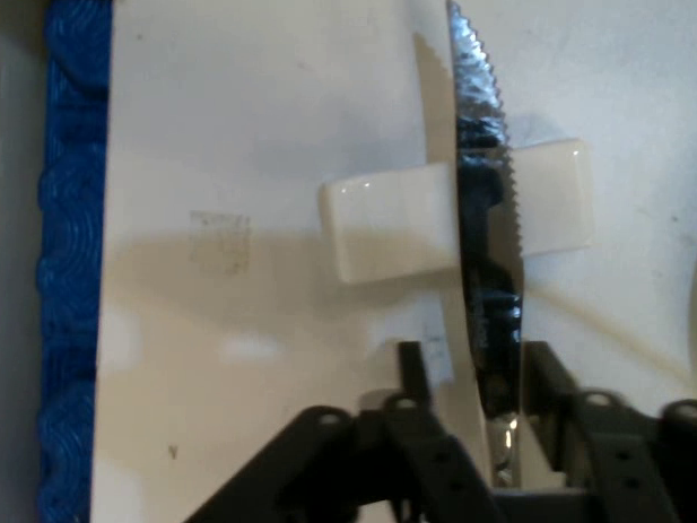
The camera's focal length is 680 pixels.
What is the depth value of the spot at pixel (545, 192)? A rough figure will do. 198 millimetres.
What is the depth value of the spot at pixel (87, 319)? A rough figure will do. 445 millimetres.
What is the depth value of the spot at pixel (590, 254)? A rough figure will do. 212 millimetres.
